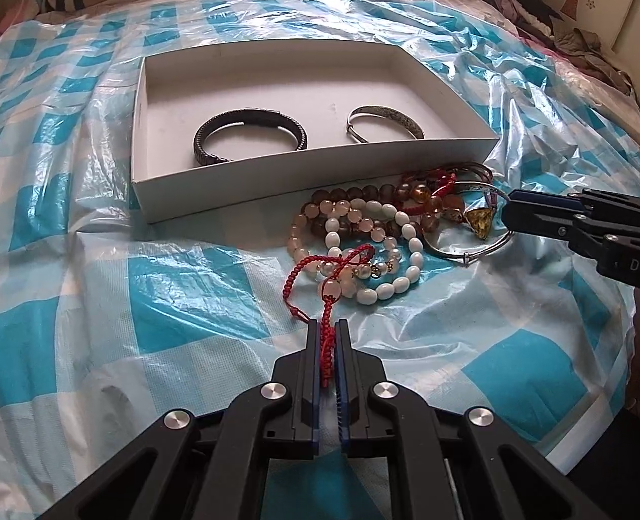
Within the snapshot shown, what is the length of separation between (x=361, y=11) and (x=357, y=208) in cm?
64.0

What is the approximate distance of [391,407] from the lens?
7.4 cm

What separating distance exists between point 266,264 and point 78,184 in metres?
0.147

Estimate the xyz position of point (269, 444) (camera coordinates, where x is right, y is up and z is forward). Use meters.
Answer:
(-0.013, -0.046, 0.067)

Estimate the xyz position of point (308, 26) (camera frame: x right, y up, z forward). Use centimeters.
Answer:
(-1.8, 37.1, 39.4)

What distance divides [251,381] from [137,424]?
46 mm

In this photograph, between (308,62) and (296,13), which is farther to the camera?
(296,13)

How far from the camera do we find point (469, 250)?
0.171 metres

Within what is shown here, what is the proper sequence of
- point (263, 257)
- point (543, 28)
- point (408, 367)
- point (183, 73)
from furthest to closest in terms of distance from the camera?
point (543, 28)
point (183, 73)
point (263, 257)
point (408, 367)

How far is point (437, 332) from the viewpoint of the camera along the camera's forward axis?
0.131 metres

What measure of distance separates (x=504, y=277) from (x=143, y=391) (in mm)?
187

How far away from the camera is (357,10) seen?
0.534m

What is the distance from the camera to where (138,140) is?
0.167 metres

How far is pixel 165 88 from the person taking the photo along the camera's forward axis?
0.234m

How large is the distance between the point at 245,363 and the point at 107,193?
14.6 cm

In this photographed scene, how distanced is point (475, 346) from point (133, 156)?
0.198m

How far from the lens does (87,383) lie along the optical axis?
0.296ft

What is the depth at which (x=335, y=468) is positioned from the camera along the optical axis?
85mm

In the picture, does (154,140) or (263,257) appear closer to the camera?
(263,257)

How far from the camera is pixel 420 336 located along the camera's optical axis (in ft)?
0.421

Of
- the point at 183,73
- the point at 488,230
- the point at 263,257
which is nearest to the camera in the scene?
the point at 263,257

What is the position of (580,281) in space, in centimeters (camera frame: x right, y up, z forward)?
(19.6, -1.8, 17.3)
